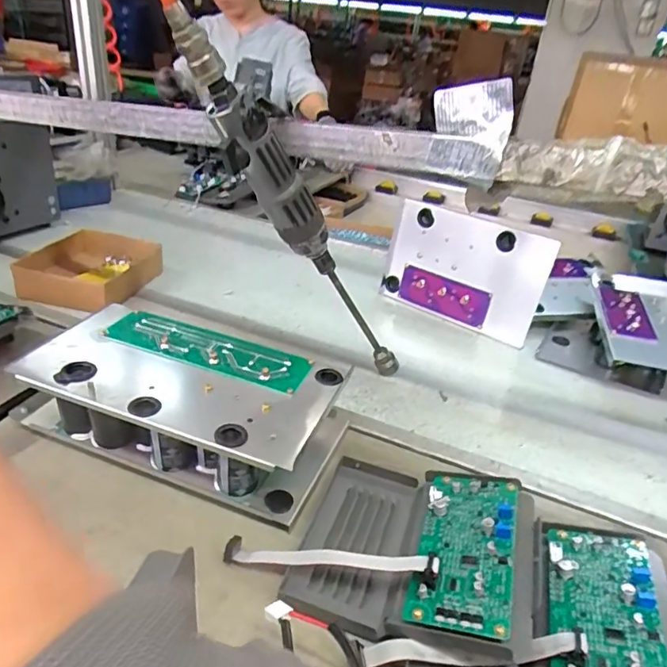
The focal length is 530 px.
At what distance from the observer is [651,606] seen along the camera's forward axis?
0.339m

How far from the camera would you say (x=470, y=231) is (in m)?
0.749

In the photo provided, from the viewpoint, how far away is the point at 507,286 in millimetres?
729

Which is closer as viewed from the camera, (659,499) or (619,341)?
(659,499)

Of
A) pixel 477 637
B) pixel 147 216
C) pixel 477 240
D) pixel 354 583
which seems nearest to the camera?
pixel 477 637

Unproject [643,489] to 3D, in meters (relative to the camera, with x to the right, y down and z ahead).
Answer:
(0.297, 0.151, 0.514)

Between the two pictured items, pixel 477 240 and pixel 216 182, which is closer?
pixel 477 240

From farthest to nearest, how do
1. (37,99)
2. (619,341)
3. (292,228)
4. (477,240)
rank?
(477,240) → (619,341) → (37,99) → (292,228)

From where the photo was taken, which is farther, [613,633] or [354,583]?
[354,583]

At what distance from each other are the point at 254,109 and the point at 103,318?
274 millimetres

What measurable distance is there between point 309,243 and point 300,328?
0.270 m

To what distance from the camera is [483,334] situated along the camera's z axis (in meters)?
0.768

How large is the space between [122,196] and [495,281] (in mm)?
759

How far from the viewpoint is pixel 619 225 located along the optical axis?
4.631ft

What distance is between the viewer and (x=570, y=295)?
837mm

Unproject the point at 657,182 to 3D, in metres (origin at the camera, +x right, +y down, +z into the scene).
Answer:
(0.205, -0.095, 0.353)

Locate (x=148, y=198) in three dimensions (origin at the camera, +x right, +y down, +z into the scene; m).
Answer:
(-0.372, -0.269, 1.080)

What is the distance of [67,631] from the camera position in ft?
0.380

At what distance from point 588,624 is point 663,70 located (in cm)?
209.6

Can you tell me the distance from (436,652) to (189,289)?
58.9 centimetres

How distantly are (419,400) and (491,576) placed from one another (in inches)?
10.56

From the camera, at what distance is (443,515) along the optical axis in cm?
40.8

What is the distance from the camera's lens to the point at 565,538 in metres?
0.404
